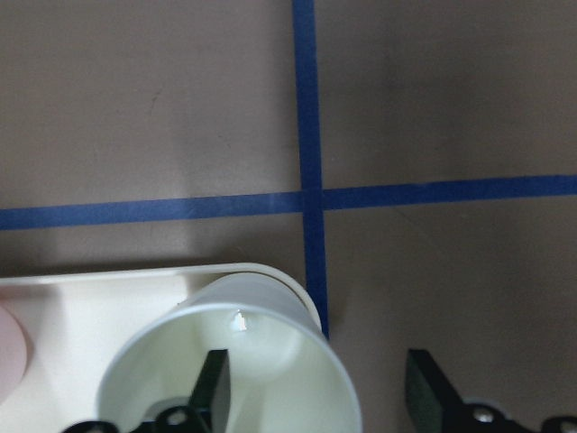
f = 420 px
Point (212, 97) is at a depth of 7.5 inches.
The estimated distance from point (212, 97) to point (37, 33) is 3.2 inches.
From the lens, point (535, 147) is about 7.8 inches away.
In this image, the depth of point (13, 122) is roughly 7.5 inches.
